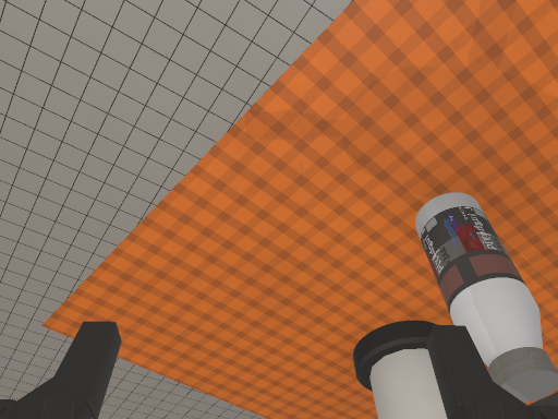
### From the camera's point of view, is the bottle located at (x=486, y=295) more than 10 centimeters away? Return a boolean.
True

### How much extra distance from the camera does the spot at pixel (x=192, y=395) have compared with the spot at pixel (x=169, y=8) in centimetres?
23.0 centimeters

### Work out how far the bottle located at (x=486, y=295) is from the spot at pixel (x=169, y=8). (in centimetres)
22.2 centimeters

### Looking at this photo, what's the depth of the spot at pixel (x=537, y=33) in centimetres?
25.8 centimeters

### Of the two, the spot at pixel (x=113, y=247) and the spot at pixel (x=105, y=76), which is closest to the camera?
The spot at pixel (x=105, y=76)

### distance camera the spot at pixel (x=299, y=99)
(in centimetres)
27.6 centimeters

